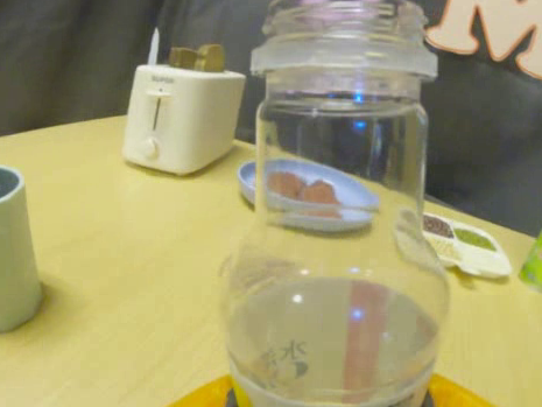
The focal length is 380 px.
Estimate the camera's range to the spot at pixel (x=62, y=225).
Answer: 365mm
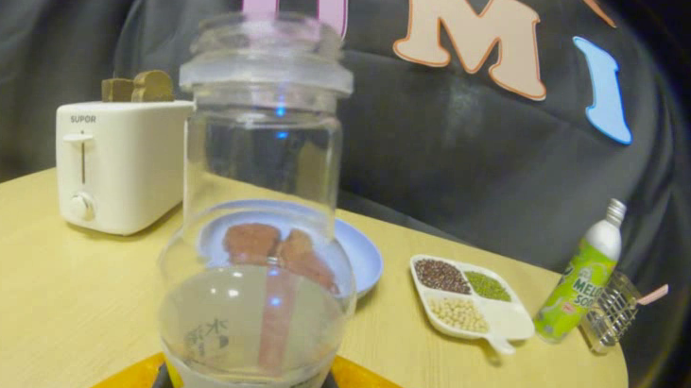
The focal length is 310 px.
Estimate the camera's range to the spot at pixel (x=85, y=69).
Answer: 544mm
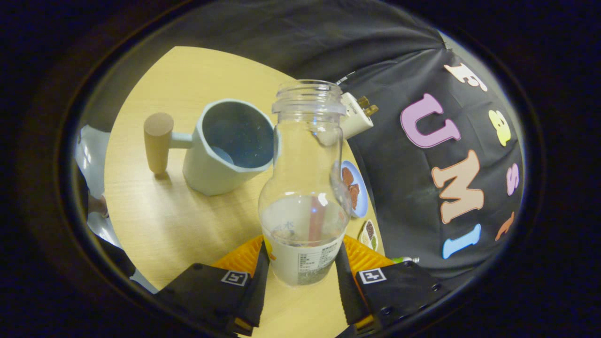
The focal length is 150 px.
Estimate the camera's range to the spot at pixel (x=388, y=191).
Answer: 723mm
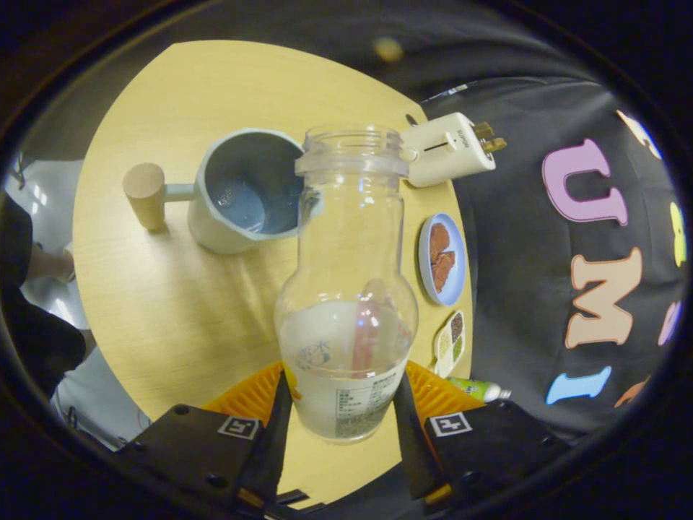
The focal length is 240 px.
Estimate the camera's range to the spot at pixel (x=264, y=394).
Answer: 93mm
